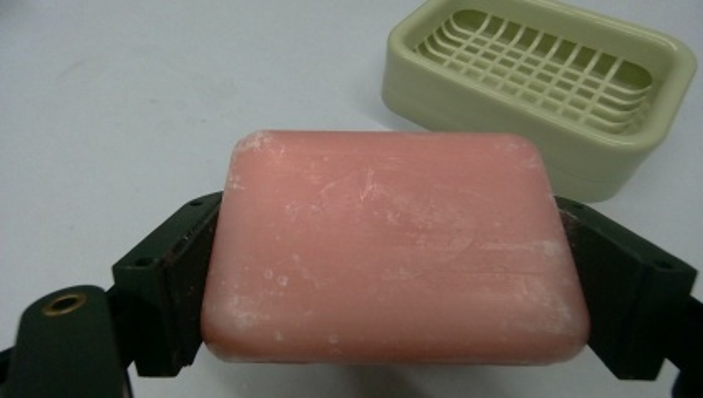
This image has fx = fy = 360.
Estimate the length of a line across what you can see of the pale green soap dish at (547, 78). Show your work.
Actual size ≈ 12.1 cm
Edges: (400, 22), (664, 137)
Size in the image = √((664 − 400)² + (137 − 22)²) = 288 px
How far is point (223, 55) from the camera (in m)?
0.223
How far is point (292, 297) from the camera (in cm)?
6.6
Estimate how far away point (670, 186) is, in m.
0.157
